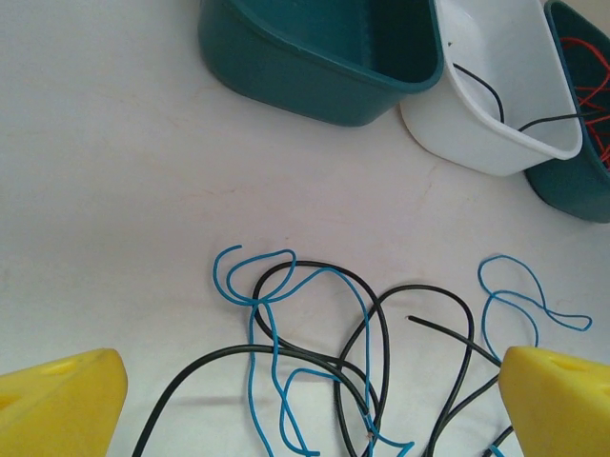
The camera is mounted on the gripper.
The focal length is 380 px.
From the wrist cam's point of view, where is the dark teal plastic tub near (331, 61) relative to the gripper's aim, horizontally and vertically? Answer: The sideways and vertical offset from the gripper's axis to the dark teal plastic tub near (331, 61) is 1.1 cm to the right and 6.6 cm up.
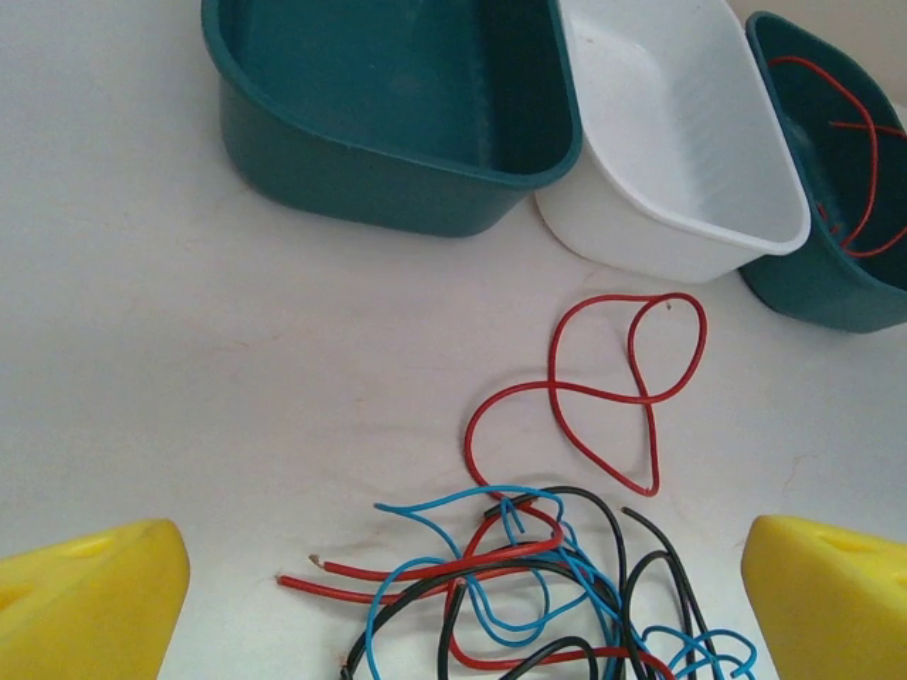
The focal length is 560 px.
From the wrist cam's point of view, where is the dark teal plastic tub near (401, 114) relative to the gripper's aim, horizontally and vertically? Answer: The sideways and vertical offset from the gripper's axis to the dark teal plastic tub near (401, 114) is 3.2 cm to the left and 5.1 cm up.
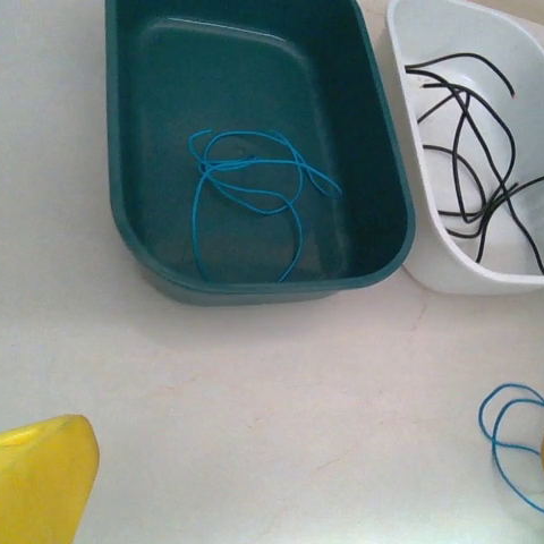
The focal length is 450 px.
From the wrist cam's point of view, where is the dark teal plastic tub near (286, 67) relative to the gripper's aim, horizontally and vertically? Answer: The sideways and vertical offset from the gripper's axis to the dark teal plastic tub near (286, 67) is 2.4 cm to the left and 6.5 cm up.
